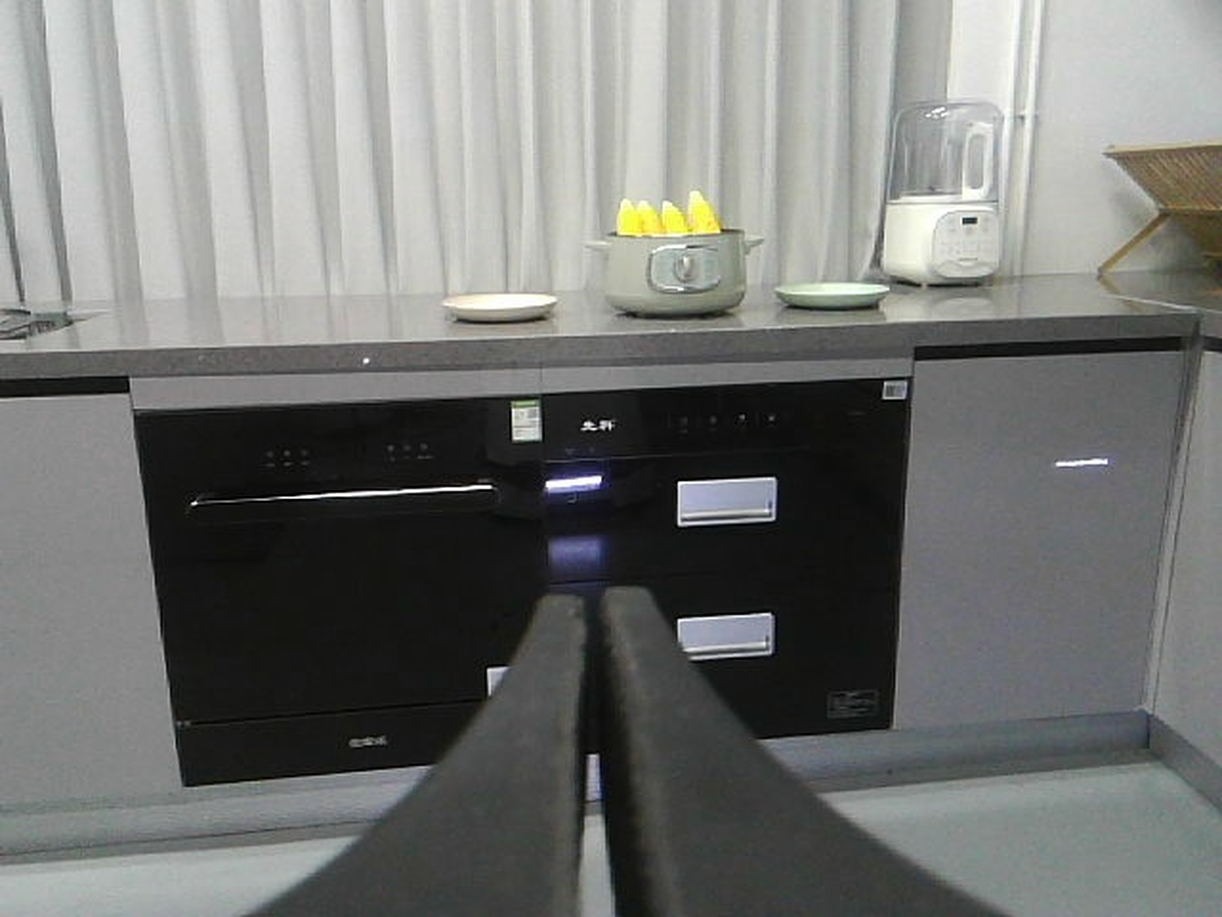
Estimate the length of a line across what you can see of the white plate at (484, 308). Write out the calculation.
True span ≈ 17.1 cm
Endpoints: (447, 308), (552, 308)
Span in the image = 552 - 447 = 105 px
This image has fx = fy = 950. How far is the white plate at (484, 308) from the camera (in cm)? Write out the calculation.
Distance from the camera = focal length * true span / span in the image = 950 * 17.1 / 105 = 154.7 cm
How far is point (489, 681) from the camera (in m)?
1.538
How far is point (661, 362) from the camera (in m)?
1.447
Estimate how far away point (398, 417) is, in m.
1.418
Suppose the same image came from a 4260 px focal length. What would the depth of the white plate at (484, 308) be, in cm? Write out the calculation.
Distance from the camera = focal length * true span / span in the image = 4260 * 17.1 / 105 = 693.8 cm
